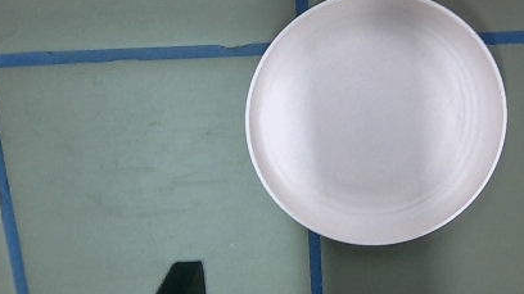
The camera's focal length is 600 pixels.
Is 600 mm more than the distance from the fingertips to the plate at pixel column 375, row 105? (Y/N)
Y
